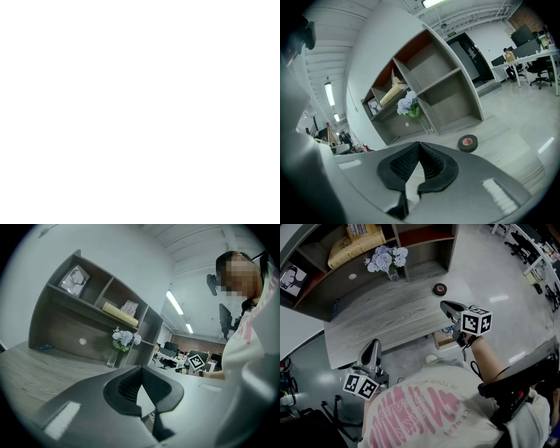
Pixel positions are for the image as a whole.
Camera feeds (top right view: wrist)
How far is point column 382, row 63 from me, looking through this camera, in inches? The distance between the lens and point column 382, row 63 is 20.9 inches.
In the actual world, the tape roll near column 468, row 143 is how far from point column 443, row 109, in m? The distance of the tape roll near column 468, row 143 from point column 443, row 109 is about 0.277 meters.
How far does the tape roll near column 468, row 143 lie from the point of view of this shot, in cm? In this image, the depth of the tape roll near column 468, row 143 is roughly 19.1 centimeters.
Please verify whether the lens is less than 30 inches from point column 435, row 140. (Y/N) Y
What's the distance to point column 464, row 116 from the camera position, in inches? Point column 464, row 116 has a depth from the camera of 15.5 inches.
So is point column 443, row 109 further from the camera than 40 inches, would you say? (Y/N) N
